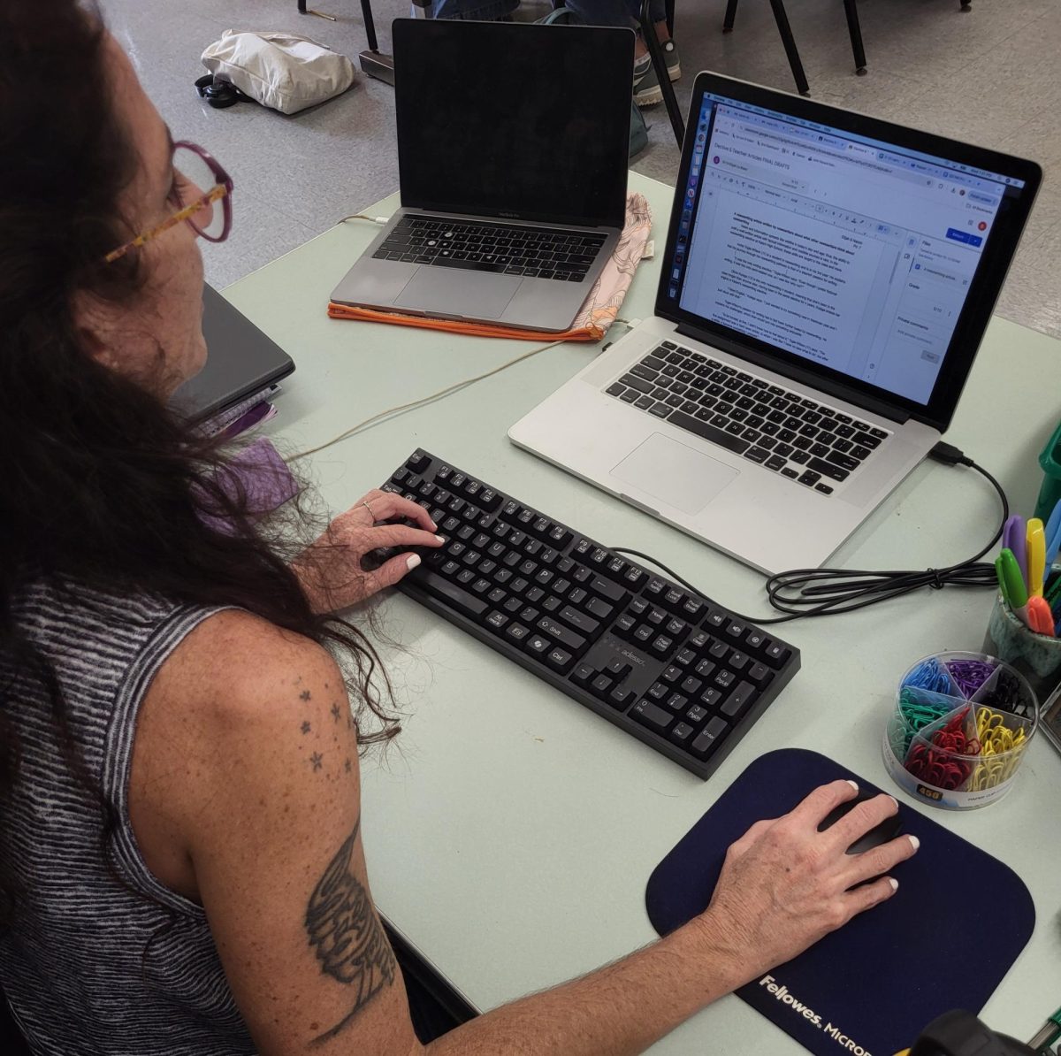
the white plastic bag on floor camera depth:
328 cm
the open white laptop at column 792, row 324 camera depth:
149 cm
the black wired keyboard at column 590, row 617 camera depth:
134 cm
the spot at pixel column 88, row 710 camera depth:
105 cm
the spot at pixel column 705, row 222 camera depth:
150 cm
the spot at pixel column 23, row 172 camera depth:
100 cm
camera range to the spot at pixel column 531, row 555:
139 cm
